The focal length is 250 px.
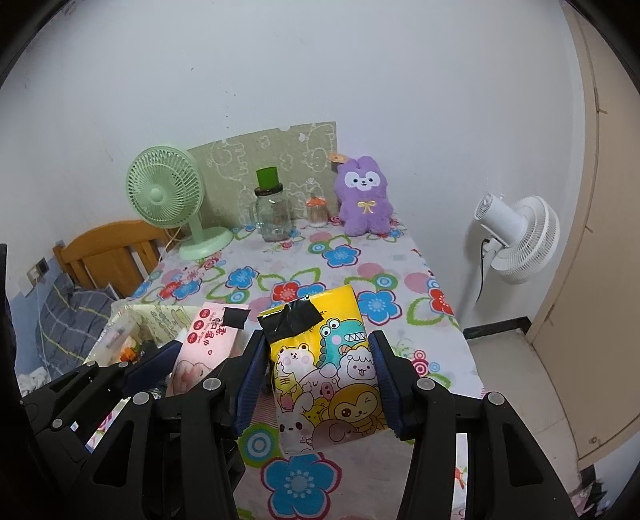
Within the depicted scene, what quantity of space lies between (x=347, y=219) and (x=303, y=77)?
0.418 metres

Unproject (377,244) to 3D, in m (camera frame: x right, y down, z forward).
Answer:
(0.140, -0.070, 0.564)

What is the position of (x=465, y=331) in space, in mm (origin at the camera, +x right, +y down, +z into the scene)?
(742, 286, 1060)

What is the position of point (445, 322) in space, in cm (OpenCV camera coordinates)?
(19.9, 7.6, 34.6)

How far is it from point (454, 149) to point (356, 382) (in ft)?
2.510

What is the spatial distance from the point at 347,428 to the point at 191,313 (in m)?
0.277

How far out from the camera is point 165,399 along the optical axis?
6.8 cm

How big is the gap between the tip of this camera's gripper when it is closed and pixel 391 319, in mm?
269

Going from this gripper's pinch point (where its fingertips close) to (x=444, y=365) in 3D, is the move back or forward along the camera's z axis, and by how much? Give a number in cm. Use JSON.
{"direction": "forward", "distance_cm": 15.6}

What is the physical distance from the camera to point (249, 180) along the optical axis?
0.677 meters

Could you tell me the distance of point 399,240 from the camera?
0.569m

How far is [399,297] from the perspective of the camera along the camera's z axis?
40.7cm

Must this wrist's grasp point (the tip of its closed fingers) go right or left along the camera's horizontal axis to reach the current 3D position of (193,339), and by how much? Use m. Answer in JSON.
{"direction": "left", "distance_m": 0.086}

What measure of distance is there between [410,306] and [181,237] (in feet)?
2.508

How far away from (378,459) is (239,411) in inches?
8.72

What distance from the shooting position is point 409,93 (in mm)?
511

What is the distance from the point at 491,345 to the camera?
3.436 ft

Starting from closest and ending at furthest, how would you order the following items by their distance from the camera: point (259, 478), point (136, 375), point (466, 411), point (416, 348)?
point (466, 411) < point (136, 375) < point (259, 478) < point (416, 348)

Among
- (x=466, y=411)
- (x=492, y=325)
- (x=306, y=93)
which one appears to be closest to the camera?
(x=466, y=411)

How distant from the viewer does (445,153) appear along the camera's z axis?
60.5cm

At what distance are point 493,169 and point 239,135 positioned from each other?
31.68 inches

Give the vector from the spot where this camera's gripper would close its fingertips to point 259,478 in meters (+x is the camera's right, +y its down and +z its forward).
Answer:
(-0.065, 0.185, 0.064)

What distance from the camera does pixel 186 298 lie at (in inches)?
18.76

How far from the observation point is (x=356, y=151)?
0.624 meters

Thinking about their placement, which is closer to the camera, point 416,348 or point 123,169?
point 416,348

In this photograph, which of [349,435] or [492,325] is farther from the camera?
[492,325]

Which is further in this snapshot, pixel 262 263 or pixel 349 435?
pixel 262 263
